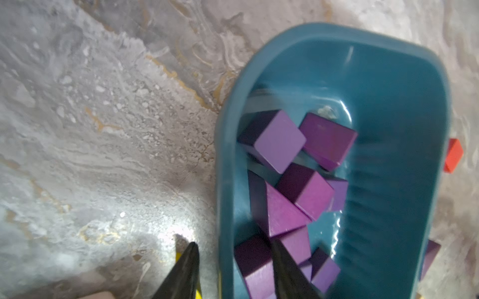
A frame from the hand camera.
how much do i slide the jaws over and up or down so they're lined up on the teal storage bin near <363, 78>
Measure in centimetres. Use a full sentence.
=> Before approaching the teal storage bin, the arm must first move 8.9 centimeters to the right and 7.9 centimeters up.
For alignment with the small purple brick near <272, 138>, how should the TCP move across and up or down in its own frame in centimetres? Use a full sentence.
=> For the TCP to aim directly at the small purple brick near <272, 138>, the required in-plane correction is 2.3 centimeters to the right and 4.7 centimeters up.
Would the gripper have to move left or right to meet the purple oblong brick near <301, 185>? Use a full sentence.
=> Relative to the gripper, the purple oblong brick near <301, 185> is on the right.
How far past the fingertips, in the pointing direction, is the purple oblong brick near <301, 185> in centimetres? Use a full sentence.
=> Projected onto the approach axis, the distance from the fingertips to the purple oblong brick near <301, 185> comes to 4.1 centimeters.
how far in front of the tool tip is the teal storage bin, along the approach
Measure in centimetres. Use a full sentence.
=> Moving straight along its axis, the tool tip reaches the level of the teal storage bin after 6.4 centimeters.
